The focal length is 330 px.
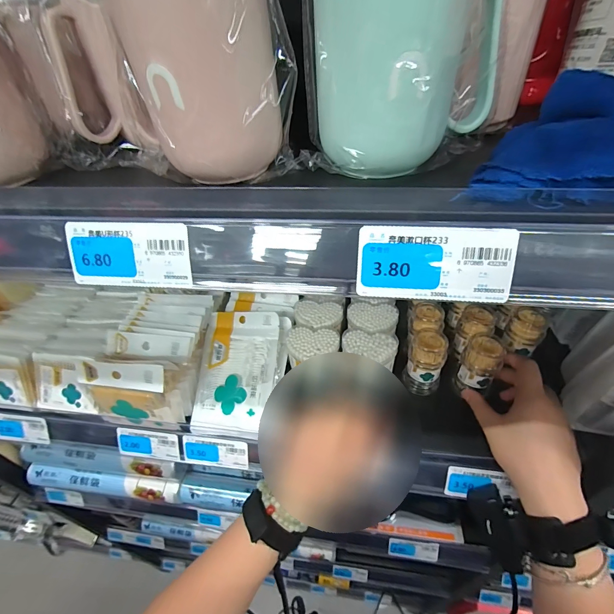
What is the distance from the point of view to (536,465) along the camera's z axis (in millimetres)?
287

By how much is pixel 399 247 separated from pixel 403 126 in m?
0.07

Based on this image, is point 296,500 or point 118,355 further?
point 118,355

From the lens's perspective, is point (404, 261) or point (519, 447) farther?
point (519, 447)

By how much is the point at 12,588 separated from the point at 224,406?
51.51 inches

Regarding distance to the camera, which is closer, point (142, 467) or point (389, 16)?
point (389, 16)

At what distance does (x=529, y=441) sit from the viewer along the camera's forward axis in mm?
293

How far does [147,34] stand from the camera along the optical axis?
161mm

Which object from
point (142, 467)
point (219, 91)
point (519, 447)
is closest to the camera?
point (219, 91)

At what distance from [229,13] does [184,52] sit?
29mm

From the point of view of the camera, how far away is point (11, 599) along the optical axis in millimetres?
1034

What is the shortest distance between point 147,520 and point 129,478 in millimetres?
298

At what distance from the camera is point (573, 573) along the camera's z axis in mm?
255

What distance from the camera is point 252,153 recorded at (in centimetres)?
20.2

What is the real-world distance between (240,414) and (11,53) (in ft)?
1.17

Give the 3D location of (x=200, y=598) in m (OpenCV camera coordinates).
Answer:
(-0.099, 0.272, 0.305)

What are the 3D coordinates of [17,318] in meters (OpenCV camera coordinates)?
(-0.390, 0.016, 0.453)

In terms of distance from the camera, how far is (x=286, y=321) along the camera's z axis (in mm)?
410

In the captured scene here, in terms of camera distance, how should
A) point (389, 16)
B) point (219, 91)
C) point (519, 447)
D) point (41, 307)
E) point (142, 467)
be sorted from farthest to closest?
1. point (142, 467)
2. point (41, 307)
3. point (519, 447)
4. point (219, 91)
5. point (389, 16)

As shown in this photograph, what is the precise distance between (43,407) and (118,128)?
34.7cm

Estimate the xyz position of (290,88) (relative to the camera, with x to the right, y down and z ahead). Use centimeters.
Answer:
(-1.0, -13.1, 20.0)

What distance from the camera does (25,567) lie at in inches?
42.14

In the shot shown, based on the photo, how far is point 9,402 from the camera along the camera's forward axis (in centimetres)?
41.5
